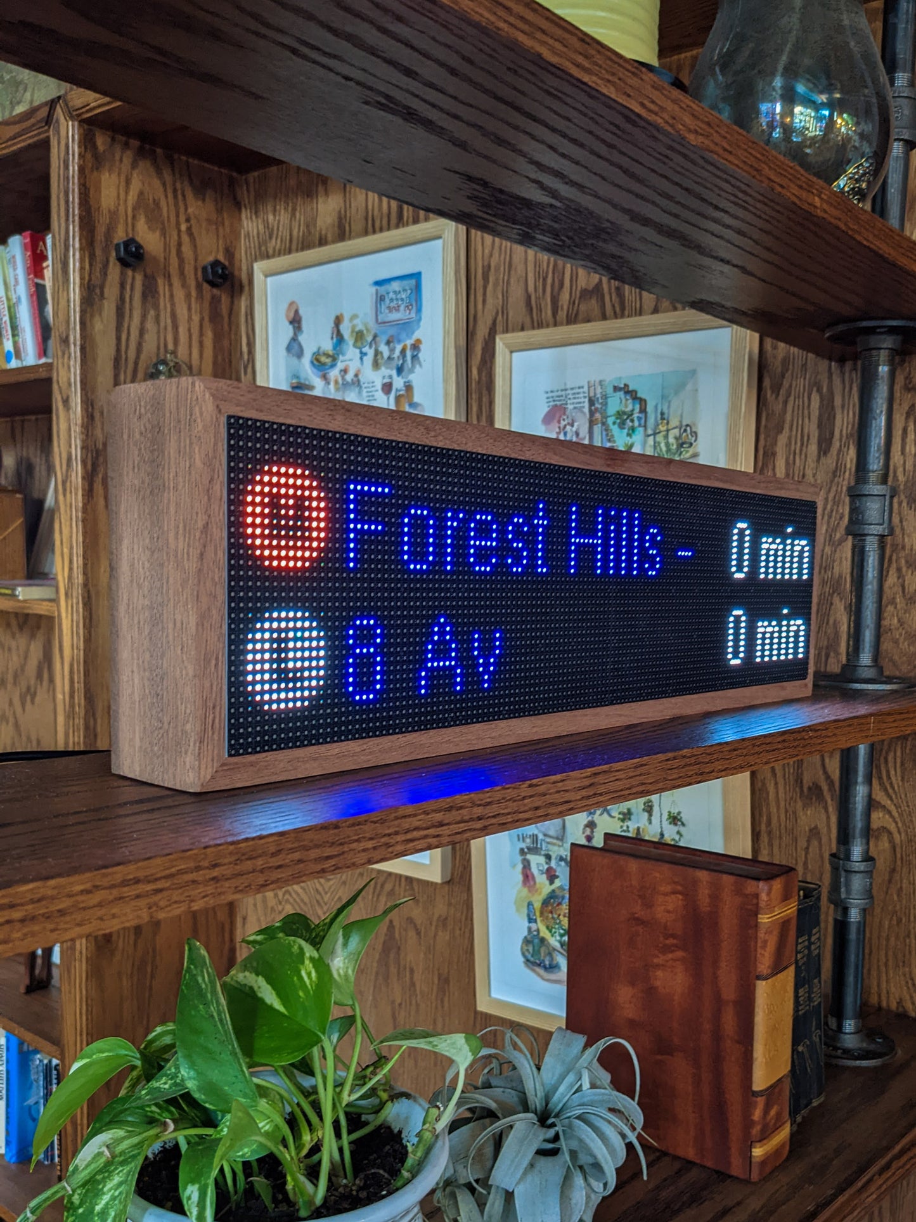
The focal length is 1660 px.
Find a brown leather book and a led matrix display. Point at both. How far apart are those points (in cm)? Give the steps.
Brown leather book: at (689, 992), depth ~ 106.9 cm
Led matrix display: at (490, 586), depth ~ 88.6 cm
Gap across the image ~ 29.1 cm
Depth gap = 106.9 - 88.6 = 18.3 cm
Distance = sqrt(gap across the image**2 + depth gap**2) = sqrt(29.1**2 + 18.3**2) = 34.4 cm
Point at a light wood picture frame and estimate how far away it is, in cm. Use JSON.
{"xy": [726, 457], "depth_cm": 133.0}
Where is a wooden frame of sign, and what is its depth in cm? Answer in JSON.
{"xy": [197, 583], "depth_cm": 77.4}
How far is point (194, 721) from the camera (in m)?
0.780
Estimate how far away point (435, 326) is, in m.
1.498
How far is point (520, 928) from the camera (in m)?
1.466
